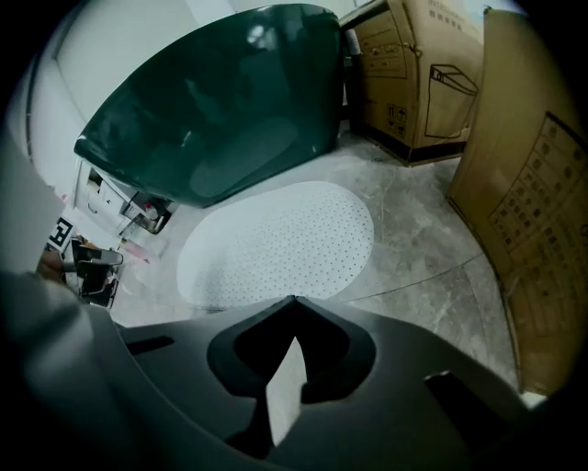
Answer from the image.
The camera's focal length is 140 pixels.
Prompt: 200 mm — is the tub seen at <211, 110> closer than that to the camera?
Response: No

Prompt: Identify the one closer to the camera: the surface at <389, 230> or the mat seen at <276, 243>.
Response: surface at <389, 230>

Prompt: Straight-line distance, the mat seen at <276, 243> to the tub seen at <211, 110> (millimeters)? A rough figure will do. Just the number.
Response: 428

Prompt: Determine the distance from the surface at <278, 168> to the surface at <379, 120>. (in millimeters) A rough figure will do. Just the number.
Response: 434

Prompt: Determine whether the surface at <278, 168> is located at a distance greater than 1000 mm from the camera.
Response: No

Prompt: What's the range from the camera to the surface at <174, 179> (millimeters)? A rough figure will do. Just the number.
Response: 414

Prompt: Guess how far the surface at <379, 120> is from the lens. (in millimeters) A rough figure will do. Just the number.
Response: 384

